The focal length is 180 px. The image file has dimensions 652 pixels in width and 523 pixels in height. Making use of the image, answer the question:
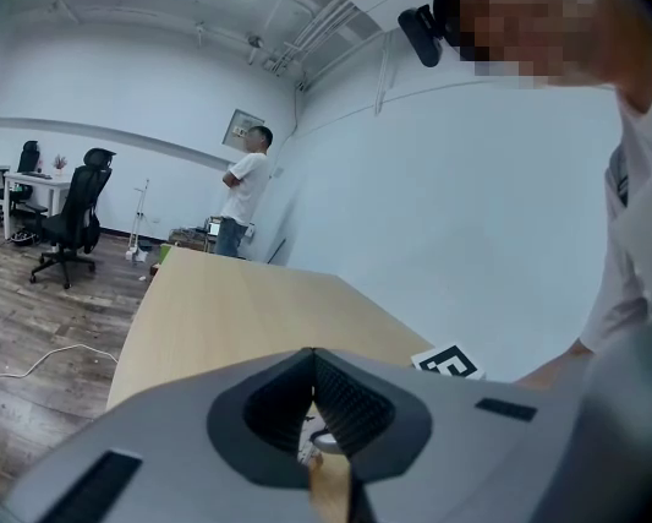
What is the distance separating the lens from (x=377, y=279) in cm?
107.7

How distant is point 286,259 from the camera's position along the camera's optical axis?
1944 mm

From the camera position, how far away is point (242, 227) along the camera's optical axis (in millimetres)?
1522

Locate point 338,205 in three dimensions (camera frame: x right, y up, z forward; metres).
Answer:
(0.101, 0.448, 1.433)

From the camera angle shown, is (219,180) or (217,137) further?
(219,180)

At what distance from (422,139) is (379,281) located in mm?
893

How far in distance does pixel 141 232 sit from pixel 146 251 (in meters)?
0.49

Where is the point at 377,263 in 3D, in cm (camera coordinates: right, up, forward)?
(30.9, -1.5, 109.6)

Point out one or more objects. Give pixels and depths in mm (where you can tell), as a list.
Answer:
- person (245, 188): 1384 mm
- black office chair (70, 218)

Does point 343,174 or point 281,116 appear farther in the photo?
point 281,116

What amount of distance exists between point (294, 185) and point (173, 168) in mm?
1777

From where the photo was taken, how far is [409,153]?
99.5 centimetres

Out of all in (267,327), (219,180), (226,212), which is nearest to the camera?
(267,327)

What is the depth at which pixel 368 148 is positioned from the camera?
1.25m

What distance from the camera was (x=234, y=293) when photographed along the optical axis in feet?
1.87

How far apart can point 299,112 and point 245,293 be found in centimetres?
308.9

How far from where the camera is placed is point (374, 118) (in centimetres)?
122.7

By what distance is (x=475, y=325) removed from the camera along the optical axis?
0.66m
